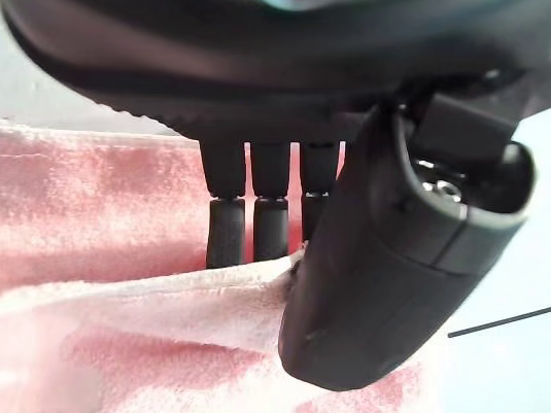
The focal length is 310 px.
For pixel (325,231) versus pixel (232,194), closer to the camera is pixel (325,231).
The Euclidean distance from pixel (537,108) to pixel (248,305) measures 9.1cm.
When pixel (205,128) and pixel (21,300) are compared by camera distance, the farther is pixel (21,300).
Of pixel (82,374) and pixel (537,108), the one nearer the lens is pixel (537,108).
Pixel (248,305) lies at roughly 10.5cm from the camera.
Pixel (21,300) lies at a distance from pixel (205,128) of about 11.8cm.
